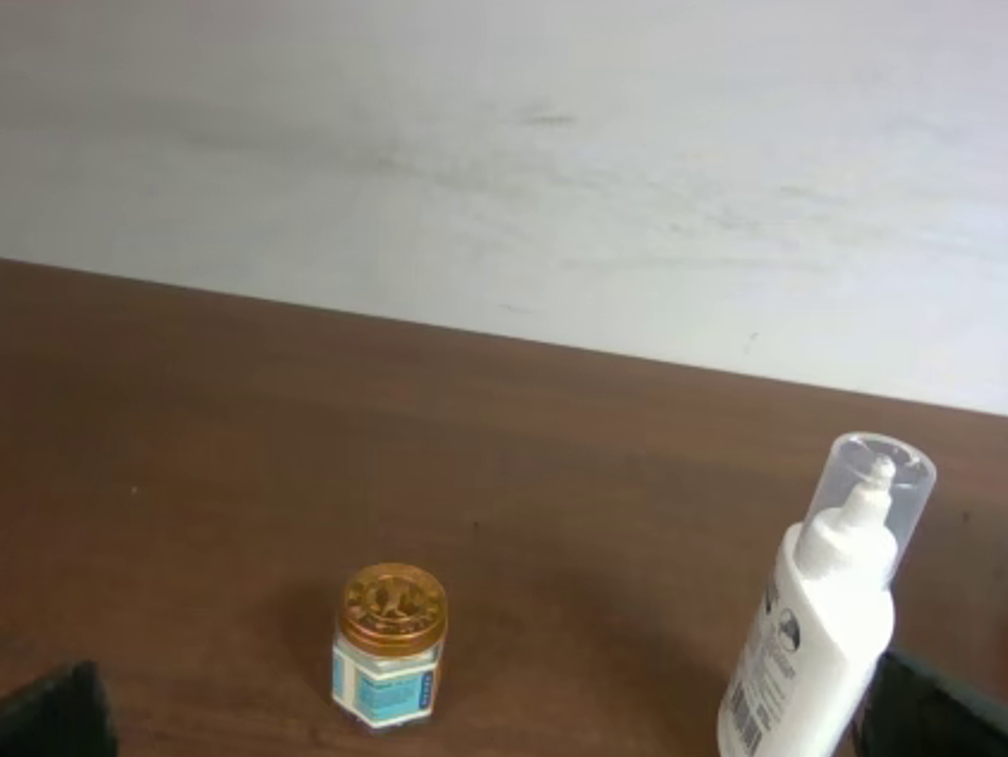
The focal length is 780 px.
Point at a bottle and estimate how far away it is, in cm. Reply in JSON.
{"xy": [820, 636], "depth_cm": 23.1}
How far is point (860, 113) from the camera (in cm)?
53.2
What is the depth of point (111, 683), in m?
0.296
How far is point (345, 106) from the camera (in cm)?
57.6
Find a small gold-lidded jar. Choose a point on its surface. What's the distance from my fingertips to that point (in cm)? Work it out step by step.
Where the fingertips would meet: pixel (487, 698), depth ≈ 9.5 cm
Small gold-lidded jar: pixel (393, 614), depth ≈ 27.5 cm
Ahead = object depth - fingertip depth = 27.5 - 9.5 = 18.0 cm
Right of the fingertips ≈ -3.5 cm
Down from the fingertips ≈ 3.4 cm
Distance = √(ahead² + right² + down²) = √(18.0² + (-3.5)² + 3.4²) = 18.6 cm
